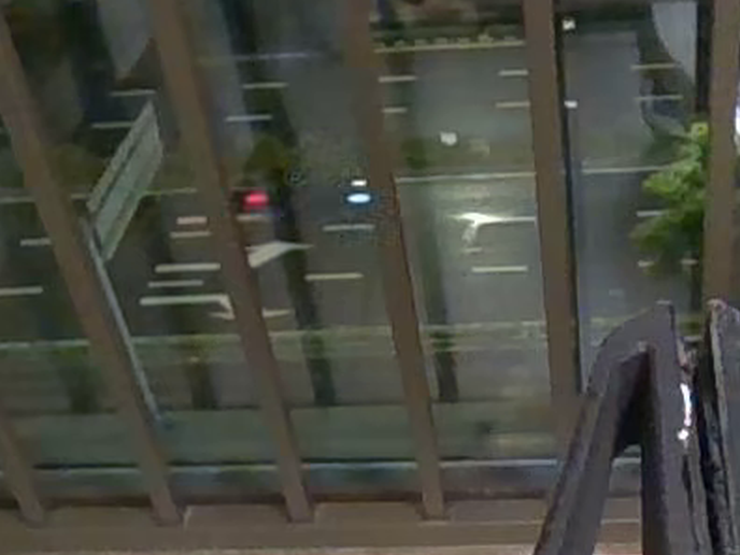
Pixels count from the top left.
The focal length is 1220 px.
If you stretched a string from pixel (30, 62) straight to pixel (481, 159), how long would it be in centimetres? Digits only.
Answer:
33
Please give distance of pixel (47, 384) from pixel (150, 365). Report lengths in centimetres. Digits only.
Answer:
11
Measure pixel (94, 486) to pixel (182, 266), straight line. Report lengths in centimetres. Digits only.
Answer:
30
Who's farther from the camera here, pixel (150, 365) or pixel (30, 62)?
Answer:
pixel (150, 365)
